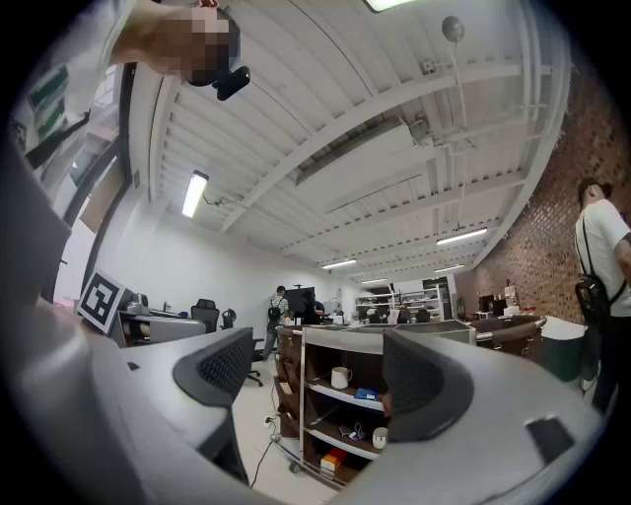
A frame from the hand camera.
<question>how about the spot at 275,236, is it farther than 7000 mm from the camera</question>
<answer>No</answer>
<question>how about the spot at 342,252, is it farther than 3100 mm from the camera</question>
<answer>Yes</answer>
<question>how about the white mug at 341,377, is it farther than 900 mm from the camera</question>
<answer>No</answer>
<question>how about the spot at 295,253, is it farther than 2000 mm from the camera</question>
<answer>Yes</answer>
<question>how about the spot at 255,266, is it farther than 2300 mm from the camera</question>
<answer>Yes</answer>
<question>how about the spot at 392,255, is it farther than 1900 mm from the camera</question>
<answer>Yes</answer>
